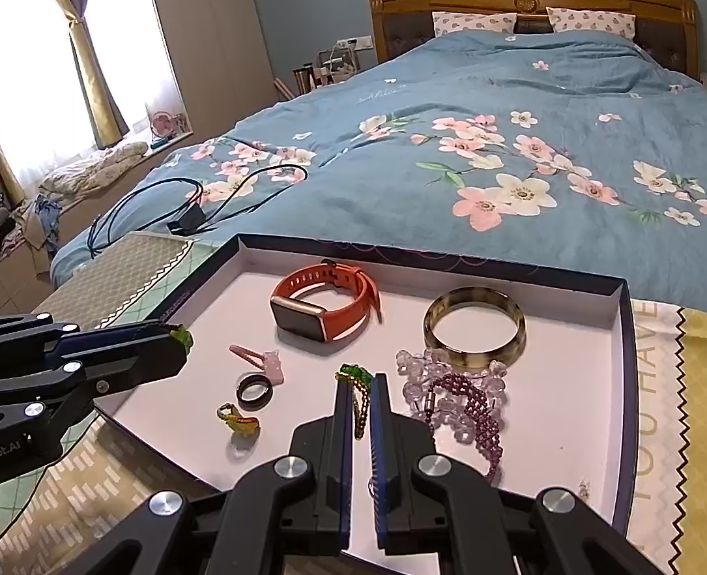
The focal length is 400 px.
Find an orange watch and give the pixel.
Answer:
(322, 300)

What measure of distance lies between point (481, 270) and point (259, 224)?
0.368 m

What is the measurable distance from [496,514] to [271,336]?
8.53 inches

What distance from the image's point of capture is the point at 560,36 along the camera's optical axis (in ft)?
4.319

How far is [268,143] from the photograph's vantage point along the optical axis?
3.346ft

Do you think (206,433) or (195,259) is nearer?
(206,433)

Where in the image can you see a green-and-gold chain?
(358, 395)

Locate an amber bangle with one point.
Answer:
[474,326]

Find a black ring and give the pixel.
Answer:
(253,390)

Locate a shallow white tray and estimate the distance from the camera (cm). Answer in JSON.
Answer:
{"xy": [563, 427], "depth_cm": 16.9}

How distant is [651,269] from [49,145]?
2.693 meters

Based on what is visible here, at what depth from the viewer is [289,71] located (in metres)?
2.547

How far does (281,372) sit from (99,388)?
120 millimetres

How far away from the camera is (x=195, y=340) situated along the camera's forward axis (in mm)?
275

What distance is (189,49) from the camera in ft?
6.586

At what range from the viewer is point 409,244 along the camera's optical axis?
0.449 metres

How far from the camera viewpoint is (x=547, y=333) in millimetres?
218

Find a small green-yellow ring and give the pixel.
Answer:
(239,421)

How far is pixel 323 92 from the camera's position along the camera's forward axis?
1298 mm

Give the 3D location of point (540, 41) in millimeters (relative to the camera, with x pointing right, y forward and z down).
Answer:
(805, 1356, -1068)

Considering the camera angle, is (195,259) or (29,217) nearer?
(195,259)

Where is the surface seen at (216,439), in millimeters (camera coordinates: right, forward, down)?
(-77, 204, 85)

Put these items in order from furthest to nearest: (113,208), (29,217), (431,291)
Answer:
1. (29,217)
2. (113,208)
3. (431,291)
